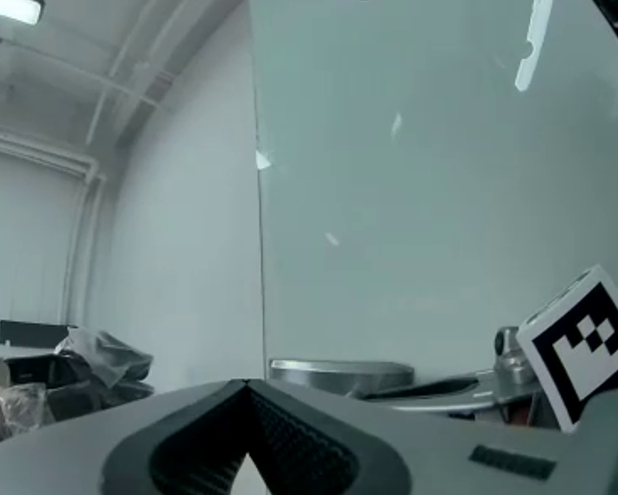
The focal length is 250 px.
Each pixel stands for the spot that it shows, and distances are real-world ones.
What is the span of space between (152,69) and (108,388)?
2653 mm

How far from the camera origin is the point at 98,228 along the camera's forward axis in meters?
2.36

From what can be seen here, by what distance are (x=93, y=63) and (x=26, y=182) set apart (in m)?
1.54

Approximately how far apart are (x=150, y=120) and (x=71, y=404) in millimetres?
2869

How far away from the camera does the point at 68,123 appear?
6.675 feet

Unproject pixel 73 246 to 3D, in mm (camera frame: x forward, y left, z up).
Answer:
(2060, 2578, 41)

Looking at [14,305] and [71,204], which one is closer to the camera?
[14,305]

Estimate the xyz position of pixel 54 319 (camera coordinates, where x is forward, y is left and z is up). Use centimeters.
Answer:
(176.4, 261.5, -75.2)

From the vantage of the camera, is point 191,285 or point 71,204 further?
point 71,204

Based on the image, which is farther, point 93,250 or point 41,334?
point 93,250

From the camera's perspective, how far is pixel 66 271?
77.32 inches

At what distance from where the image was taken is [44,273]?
5.802 ft

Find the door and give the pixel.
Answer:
[428,164]

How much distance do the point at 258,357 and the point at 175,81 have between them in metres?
2.72

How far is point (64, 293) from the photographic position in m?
1.90

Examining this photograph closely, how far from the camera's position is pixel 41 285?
1715mm

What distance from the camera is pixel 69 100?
198.5 centimetres

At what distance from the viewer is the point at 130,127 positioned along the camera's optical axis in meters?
2.59
